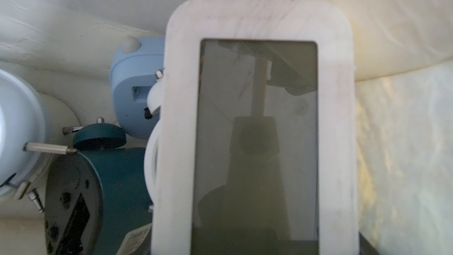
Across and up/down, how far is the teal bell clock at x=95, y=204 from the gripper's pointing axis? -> left: 3.9 inches / down: 0.8 inches
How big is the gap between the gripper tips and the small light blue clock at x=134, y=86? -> 5.0 inches
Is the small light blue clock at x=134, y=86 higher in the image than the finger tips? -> yes
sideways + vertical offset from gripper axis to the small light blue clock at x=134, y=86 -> left: 3.5 inches / up: 1.2 inches
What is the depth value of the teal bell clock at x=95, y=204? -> 5.3 inches
